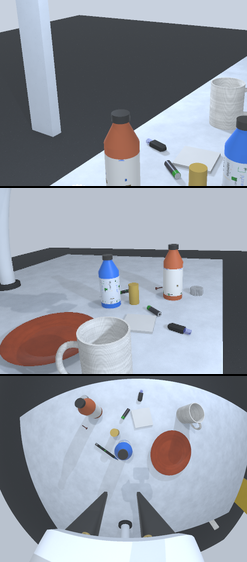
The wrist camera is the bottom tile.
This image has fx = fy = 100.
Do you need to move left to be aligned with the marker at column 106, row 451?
yep

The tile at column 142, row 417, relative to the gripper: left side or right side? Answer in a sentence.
To center on the tile at column 142, row 417, the arm must translate right.

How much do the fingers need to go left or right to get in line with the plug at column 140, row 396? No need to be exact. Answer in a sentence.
The side-to-side move that centers the gripper on the plug at column 140, row 396 is 6 cm right.

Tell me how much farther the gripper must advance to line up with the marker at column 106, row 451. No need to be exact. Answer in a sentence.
The along-axis distance from the fingertips to the marker at column 106, row 451 works out to 33 cm.

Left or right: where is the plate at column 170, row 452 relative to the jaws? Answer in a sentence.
To reach the plate at column 170, row 452, the hand has to go right.

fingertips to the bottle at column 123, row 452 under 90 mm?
nope

